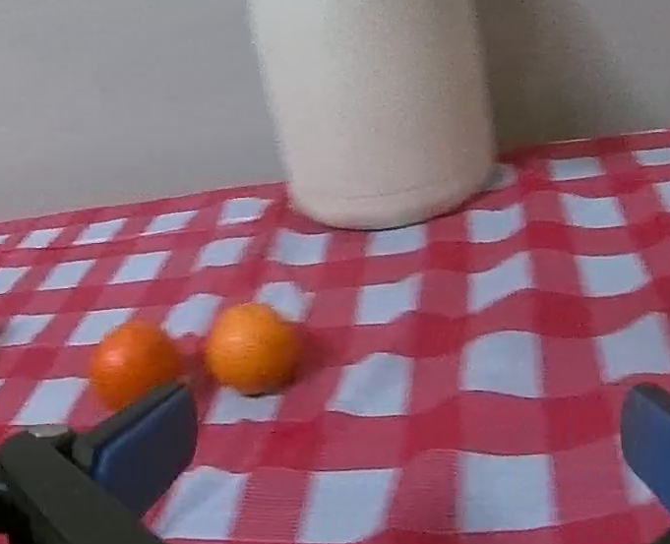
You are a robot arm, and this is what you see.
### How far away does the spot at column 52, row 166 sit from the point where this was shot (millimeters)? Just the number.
592

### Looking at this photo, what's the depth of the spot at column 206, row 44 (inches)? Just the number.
20.5

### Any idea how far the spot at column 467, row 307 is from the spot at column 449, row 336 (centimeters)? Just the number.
2.4

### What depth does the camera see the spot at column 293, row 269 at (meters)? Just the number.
0.398

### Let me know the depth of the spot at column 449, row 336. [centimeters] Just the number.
31.4

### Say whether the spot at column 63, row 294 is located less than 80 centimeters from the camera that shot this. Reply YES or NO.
YES.

